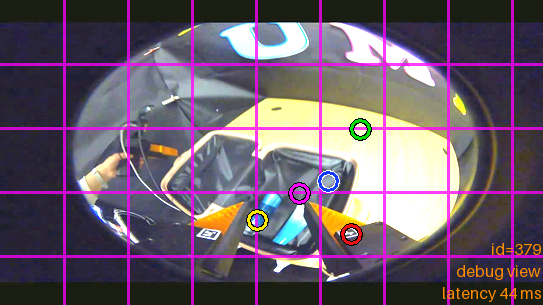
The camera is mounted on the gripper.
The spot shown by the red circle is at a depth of 0.06 m.
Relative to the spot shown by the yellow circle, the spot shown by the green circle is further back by 0.14 m.
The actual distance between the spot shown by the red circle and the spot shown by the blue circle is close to 0.25 m.
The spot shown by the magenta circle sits 0.29 m from the camera.
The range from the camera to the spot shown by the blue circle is 0.30 m.
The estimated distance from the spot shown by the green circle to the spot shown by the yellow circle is 0.51 m.
